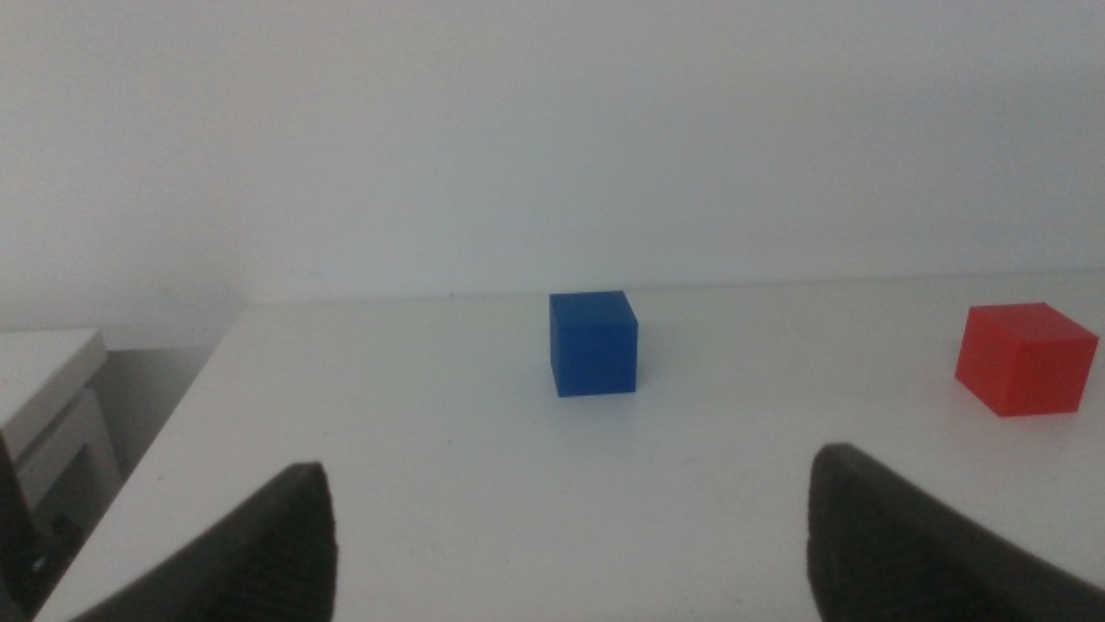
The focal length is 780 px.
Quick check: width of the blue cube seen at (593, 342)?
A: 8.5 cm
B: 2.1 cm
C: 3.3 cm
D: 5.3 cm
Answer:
D: 5.3 cm
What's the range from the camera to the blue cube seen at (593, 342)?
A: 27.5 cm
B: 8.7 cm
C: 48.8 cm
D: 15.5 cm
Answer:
C: 48.8 cm
